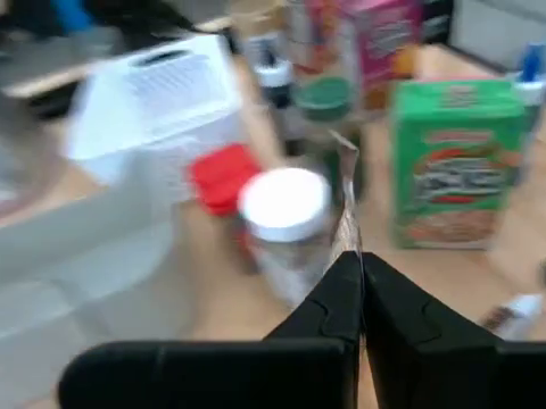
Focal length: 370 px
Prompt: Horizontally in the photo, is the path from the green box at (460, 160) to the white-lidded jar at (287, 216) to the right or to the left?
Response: left

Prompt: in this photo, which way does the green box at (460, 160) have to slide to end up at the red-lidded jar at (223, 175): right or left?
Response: left

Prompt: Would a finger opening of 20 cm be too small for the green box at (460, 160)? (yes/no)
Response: No.

